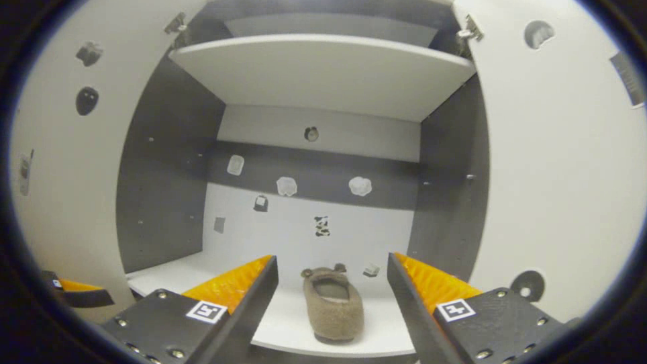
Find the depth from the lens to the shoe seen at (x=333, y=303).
21.9 cm

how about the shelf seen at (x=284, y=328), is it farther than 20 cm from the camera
yes

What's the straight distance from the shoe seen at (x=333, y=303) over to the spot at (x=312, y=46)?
37.5 cm

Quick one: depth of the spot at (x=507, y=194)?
14.1 cm

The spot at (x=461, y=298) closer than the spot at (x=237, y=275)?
yes

